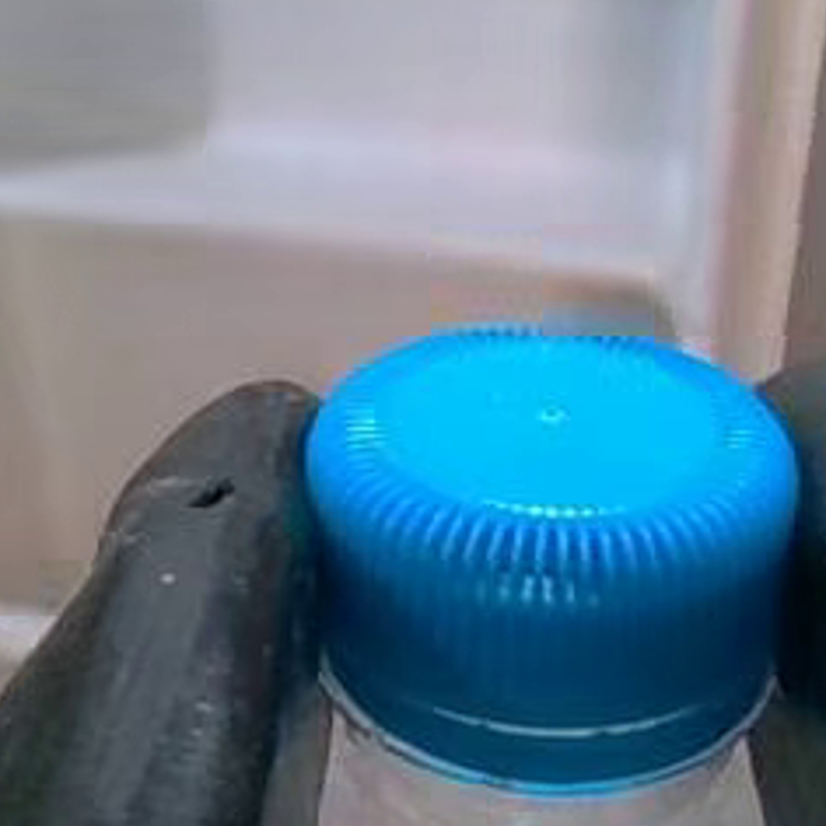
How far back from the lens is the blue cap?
That's 7.8cm.
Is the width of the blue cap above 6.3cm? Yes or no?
No.
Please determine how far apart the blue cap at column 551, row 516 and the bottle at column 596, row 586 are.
Around 0.5cm.
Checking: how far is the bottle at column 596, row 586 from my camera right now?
I'd estimate 7.6cm.
